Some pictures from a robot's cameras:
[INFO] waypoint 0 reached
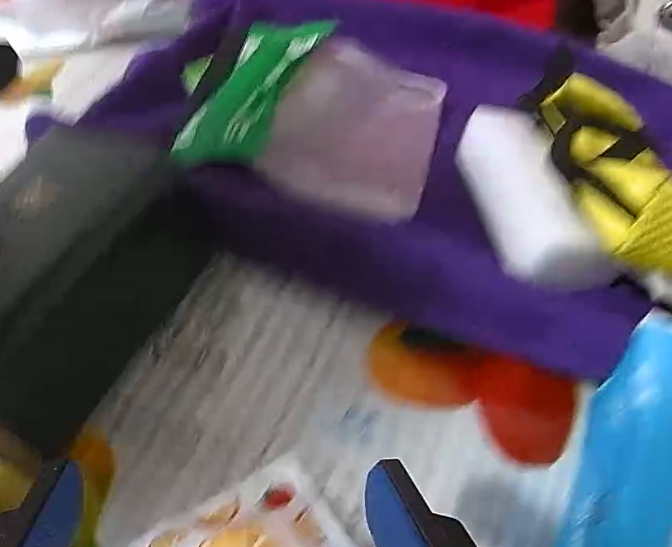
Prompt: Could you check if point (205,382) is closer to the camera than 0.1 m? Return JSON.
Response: {"estimate": false}

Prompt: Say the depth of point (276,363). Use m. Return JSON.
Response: {"estimate_m": 0.187}

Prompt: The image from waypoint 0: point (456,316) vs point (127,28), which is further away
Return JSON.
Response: {"estimate": "point (127,28)"}

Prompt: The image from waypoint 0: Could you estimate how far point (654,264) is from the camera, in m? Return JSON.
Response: {"estimate_m": 0.158}

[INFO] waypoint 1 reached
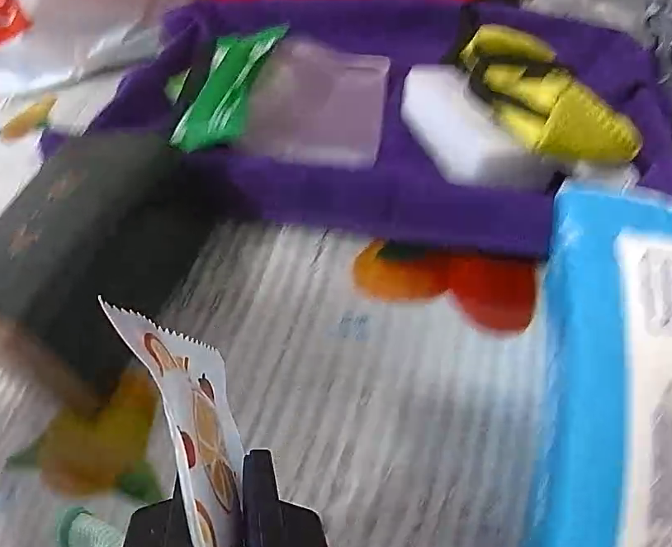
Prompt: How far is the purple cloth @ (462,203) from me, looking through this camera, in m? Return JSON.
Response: {"estimate_m": 0.206}

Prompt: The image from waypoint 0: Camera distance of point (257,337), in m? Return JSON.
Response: {"estimate_m": 0.193}

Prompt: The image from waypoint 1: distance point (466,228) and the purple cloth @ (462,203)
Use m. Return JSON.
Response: {"estimate_m": 0.011}

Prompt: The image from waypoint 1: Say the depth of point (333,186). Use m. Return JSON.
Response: {"estimate_m": 0.222}

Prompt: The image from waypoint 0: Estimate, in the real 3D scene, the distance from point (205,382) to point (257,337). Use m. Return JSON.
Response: {"estimate_m": 0.027}

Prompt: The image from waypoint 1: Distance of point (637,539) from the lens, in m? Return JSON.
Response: {"estimate_m": 0.095}

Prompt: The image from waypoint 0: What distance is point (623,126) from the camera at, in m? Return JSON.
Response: {"estimate_m": 0.203}

